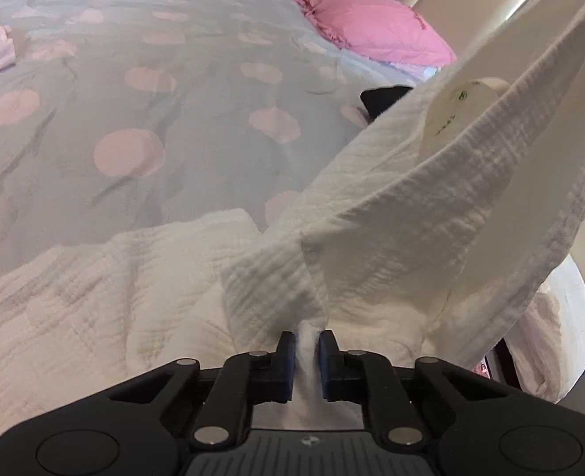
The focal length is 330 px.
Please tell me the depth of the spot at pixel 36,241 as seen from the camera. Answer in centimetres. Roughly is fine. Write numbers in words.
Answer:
nineteen centimetres
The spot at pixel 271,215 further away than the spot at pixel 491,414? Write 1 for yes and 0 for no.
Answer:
1
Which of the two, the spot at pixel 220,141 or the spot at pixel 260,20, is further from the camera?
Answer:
the spot at pixel 260,20
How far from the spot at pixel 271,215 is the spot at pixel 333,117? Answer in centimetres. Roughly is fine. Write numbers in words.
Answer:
twenty-five centimetres
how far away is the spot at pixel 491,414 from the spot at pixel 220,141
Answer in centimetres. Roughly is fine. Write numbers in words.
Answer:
thirty-four centimetres
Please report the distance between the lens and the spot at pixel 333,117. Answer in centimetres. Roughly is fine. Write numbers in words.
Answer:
forty-eight centimetres
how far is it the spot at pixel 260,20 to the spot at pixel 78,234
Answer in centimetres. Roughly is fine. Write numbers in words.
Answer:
sixty-nine centimetres
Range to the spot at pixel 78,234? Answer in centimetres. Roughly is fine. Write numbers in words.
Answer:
twenty-one centimetres
